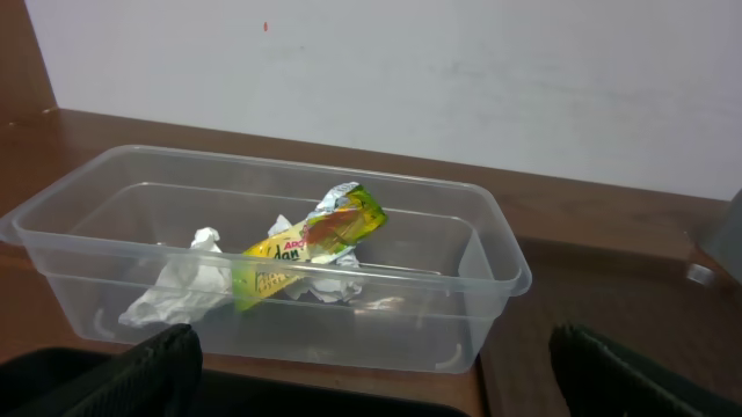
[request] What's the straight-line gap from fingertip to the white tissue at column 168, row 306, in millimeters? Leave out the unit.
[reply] 202
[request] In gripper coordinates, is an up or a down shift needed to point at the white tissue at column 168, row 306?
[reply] down
